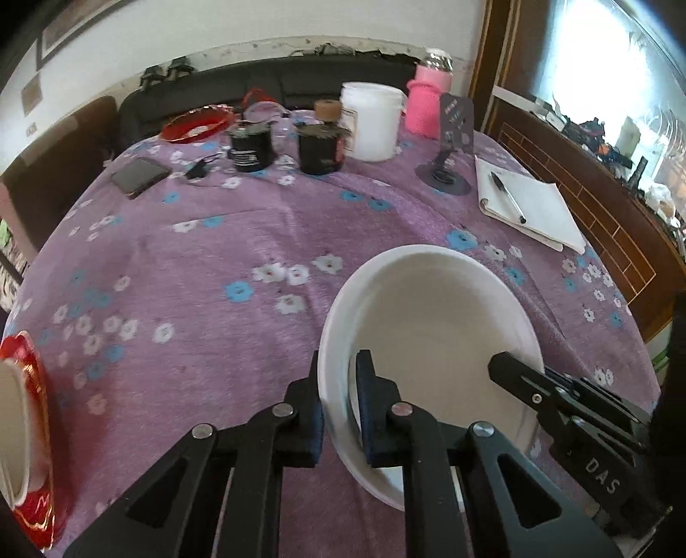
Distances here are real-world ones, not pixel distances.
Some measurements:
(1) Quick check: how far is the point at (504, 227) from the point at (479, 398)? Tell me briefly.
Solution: roughly 23.1 cm
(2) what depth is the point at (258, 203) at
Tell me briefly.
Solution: 26.5 cm, roughly.
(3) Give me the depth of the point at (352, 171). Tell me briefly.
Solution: About 31.2 cm from the camera.
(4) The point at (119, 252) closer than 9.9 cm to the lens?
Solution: no
